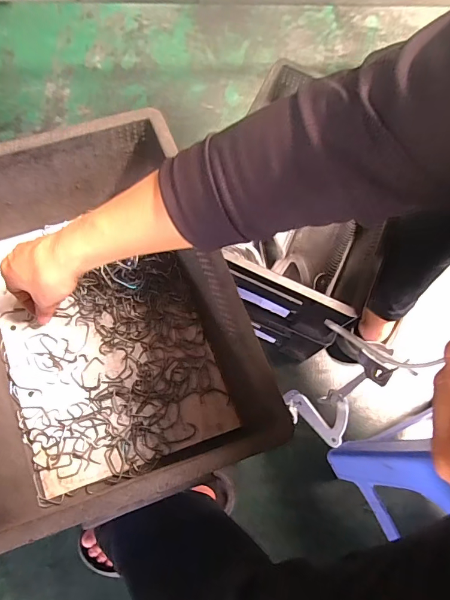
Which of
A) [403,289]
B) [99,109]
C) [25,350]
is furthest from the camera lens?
[99,109]

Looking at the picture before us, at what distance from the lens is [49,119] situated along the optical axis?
33.76 inches

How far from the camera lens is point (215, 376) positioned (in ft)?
1.367

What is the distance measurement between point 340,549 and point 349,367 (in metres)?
0.306

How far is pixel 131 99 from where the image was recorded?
2.962 feet

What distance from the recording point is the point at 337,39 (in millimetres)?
1046

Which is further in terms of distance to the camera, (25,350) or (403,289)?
(403,289)

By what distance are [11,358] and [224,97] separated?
77.1 cm

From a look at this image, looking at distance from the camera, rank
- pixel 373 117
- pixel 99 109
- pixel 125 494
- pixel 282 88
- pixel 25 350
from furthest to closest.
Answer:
pixel 99 109
pixel 282 88
pixel 25 350
pixel 125 494
pixel 373 117

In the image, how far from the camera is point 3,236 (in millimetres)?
441

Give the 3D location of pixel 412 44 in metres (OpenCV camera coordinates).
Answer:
(0.081, -0.110, 0.208)

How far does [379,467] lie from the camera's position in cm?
52.9

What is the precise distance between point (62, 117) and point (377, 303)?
733 mm

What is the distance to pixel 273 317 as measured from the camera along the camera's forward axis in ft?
2.017

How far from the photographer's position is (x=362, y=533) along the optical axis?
1.951 feet

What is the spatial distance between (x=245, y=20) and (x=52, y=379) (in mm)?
980

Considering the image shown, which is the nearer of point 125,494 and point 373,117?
point 373,117

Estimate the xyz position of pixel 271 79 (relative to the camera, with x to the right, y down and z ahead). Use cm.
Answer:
(6.2, -31.5, 65.8)

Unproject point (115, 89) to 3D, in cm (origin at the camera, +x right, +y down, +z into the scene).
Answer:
(-24.6, -43.9, 91.2)

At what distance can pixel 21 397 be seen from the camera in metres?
0.371

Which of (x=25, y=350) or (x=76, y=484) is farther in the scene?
(x=25, y=350)

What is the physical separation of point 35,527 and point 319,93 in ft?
1.046

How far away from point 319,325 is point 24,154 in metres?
0.435
